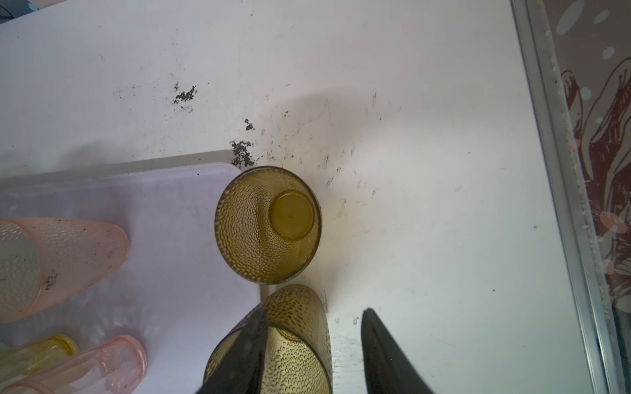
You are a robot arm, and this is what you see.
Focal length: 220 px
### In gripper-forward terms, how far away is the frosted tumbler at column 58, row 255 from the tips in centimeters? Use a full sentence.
Measured along the approach axis, the fingertips are short of the frosted tumbler at column 58, row 255 by 7.3 cm.

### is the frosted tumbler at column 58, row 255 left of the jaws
Yes.

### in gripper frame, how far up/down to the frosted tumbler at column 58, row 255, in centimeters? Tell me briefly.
Shift 3.0 cm down.

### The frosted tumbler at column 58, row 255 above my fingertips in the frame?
Yes.

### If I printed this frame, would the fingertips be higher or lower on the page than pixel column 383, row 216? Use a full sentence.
The fingertips are lower in the frame.

